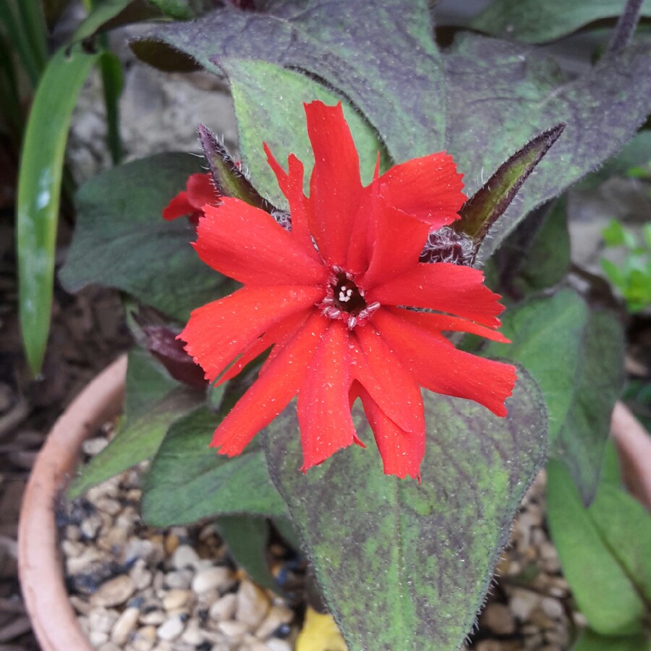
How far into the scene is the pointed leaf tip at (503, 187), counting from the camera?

approx. 14.7 centimetres

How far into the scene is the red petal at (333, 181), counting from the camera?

approx. 13.7 centimetres

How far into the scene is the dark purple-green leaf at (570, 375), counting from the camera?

approx. 19.2 centimetres

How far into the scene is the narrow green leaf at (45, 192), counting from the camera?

approx. 24.0 centimetres

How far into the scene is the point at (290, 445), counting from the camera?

approx. 16.1 centimetres

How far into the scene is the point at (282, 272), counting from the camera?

approx. 13.8 centimetres

